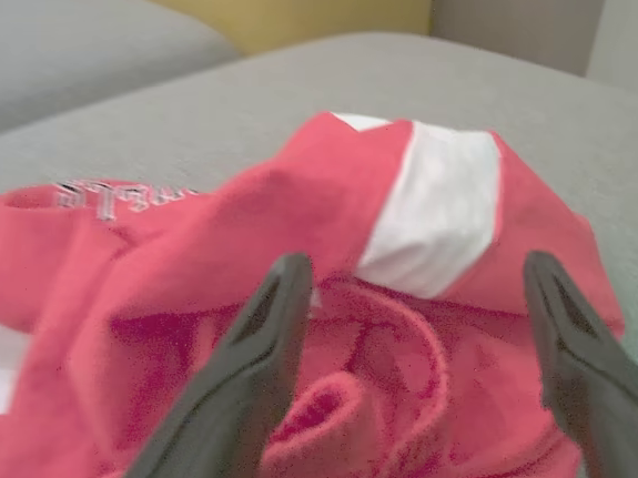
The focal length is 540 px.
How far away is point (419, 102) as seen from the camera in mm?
384

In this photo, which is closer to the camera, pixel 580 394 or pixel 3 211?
pixel 580 394

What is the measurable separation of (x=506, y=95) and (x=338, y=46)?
166 millimetres

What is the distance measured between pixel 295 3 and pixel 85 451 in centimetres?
60.6

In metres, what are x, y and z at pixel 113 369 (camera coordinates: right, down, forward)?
(-0.050, 0.032, 0.143)

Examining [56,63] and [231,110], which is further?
[56,63]

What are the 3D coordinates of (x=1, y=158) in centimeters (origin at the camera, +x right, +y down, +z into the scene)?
(-17.2, -4.5, 32.4)

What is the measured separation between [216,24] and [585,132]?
48.7 centimetres

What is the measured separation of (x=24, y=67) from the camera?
525 millimetres

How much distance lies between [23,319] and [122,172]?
129 mm

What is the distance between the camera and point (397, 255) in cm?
15.2

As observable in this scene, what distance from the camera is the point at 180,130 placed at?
13.47 inches

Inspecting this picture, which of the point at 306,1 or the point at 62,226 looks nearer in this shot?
the point at 62,226

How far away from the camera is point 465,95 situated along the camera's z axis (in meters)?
0.401

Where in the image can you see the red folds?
(67, 336)

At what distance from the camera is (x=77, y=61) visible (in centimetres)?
54.8

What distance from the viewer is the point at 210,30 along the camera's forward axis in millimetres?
682

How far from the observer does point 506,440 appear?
152mm
